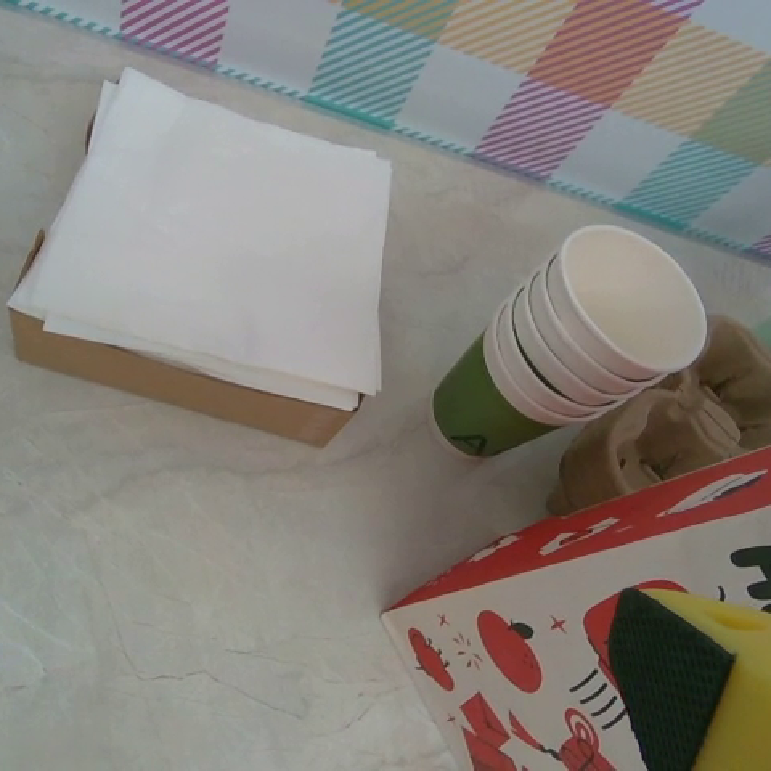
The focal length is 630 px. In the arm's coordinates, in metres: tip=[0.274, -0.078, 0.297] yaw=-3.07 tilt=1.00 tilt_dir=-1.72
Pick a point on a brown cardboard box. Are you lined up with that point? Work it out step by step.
Brown cardboard box: pixel (106, 365)
Where the gripper would land if lowered vertically: (125, 705)
Error right in the image ≈ -0.035 m
Error up in the image ≈ 0.178 m
Image right, in the arm's axes = (cos(yaw), sin(yaw)) = (cos(-3.07), sin(-3.07)) = (-0.997, -0.072)
Image up, in the arm's axes = (-sin(yaw), cos(yaw)) = (0.072, -0.997)
Move = error right * image right + error up * image up = -0.035 * (-0.997, -0.072) + 0.178 * (0.072, -0.997) = (0.048, -0.175) m
Target = tip + move = (0.274, -0.078) + (0.048, -0.175) = (0.322, -0.253) m
Distance to move = sqrt(0.048^2 + (-0.175)^2) = 0.181 m
Lined up (within 0.02 m)? 0.181 >= 0.02, so no
